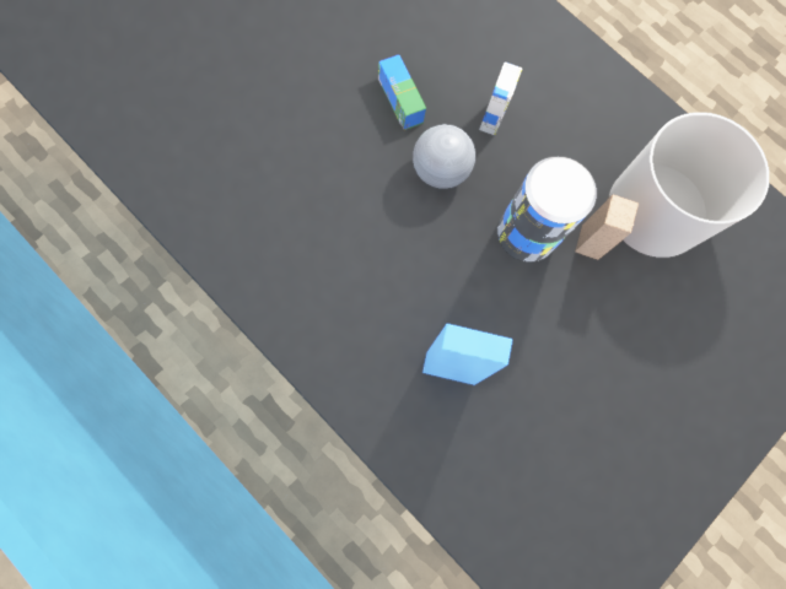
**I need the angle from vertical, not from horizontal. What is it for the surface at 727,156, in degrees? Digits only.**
1

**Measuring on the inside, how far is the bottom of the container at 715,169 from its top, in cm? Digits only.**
10.2

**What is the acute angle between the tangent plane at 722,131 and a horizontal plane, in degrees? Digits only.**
89

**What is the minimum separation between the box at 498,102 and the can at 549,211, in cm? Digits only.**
9.1

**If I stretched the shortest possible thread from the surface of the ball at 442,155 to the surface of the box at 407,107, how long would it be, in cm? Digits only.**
2.8

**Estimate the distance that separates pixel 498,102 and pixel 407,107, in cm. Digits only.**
9.9

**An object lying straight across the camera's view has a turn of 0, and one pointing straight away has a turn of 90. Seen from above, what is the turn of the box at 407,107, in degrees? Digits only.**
66

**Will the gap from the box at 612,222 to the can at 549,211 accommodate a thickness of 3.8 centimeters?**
No

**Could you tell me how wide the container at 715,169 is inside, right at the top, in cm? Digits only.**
11.3

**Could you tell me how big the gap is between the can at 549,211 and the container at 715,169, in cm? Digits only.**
6.3

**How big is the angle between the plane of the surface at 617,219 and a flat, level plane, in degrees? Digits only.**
1

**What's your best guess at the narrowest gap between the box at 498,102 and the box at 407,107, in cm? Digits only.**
6.5

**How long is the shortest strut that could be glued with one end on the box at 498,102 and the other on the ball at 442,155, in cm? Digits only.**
3.8

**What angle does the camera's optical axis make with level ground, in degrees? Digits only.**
75

